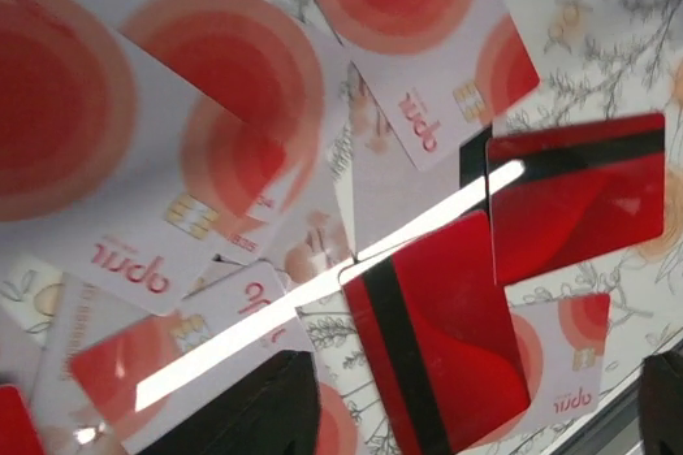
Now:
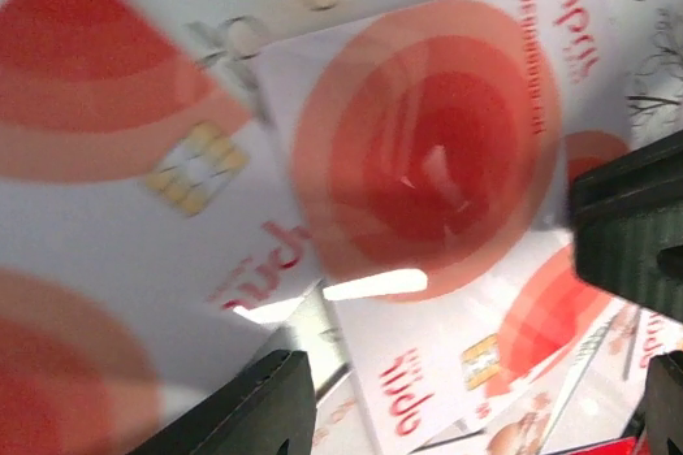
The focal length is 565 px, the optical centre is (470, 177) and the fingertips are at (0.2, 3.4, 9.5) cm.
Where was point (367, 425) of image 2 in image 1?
[115, 298]
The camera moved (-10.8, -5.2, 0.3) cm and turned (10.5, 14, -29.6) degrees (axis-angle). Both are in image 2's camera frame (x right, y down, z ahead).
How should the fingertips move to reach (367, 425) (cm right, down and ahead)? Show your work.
Same point in image 1: (115, 298)
Lens distortion: small
Corrected for the turn = (115, 298) rotated by (-10.5, -14, 29.6) degrees = (-177, 159)
Disparity in x = -177 - 367 = -544 px
Pixels from centre = -177 - 470 = -647 px
Depth = (focal length * move right - pixels from centre * move ahead) / disparity = (565 * (-10.8) - (-647) * 0.3) / (-544) = (-6102 - (-194.1)) / (-544) = -5907.9 / (-544) = 10.9 cm
Right of the camera = (x - centre x) * depth / focal length = (367 - 470) * 10.9 / 565 = -2.0 cm
Down from the camera = (y - centre y) * depth / focal length = (425 - 177) * 10.9 / 565 = 4.8 cm
Offset = (right, down, depth) - fingertips = (-2.0, 4.8, 10.9) - (0.2, 3.4, 9.5) = (-2.2, 1.4, 1.4) cm
Between the fingers? maybe
